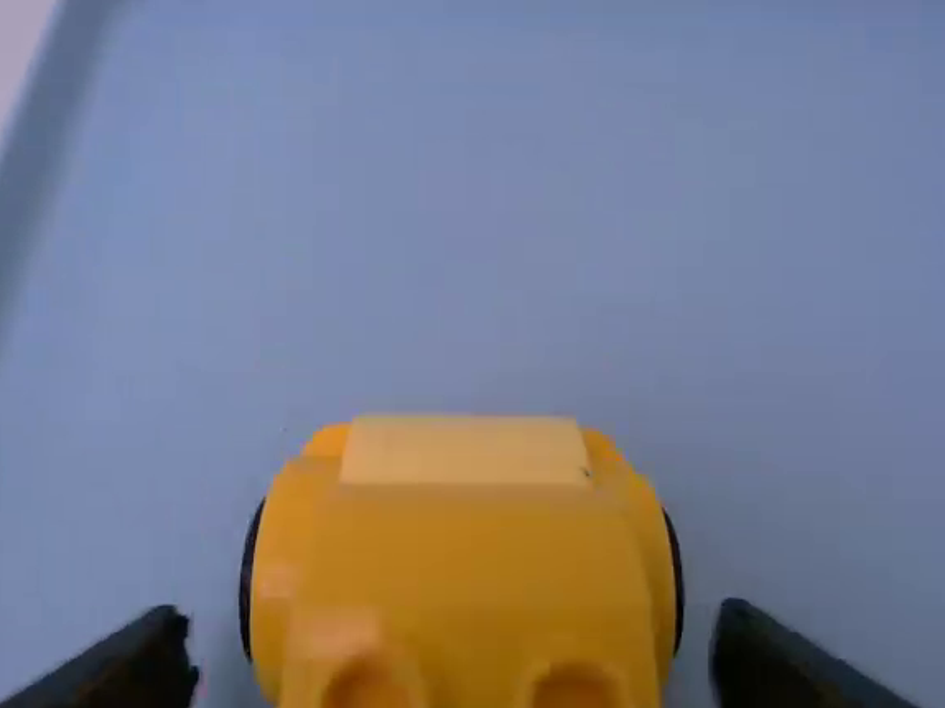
Report the yellow car located at column 471, row 558's offset above or below the gripper's aim line in the gripper's frame.
Answer: That's 2.1 centimeters up, gripper frame.
Please tell me the depth of the yellow car located at column 471, row 558 as seen from the camera.
Answer: Its depth is about 7.9 centimeters.
